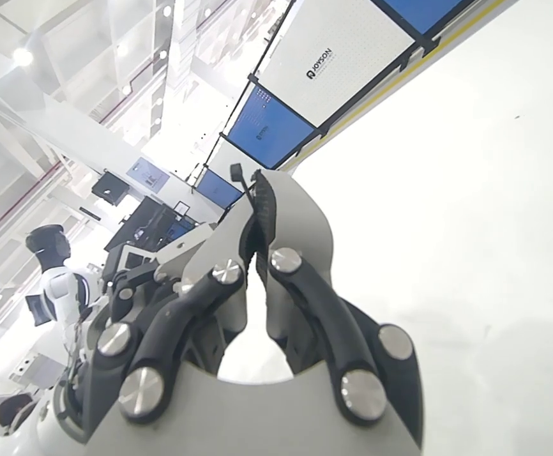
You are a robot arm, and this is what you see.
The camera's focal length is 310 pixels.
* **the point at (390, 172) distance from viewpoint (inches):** 13.9
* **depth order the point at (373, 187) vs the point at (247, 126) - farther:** point at (247, 126)
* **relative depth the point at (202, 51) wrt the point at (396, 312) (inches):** 241.3
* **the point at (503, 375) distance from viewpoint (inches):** 6.2
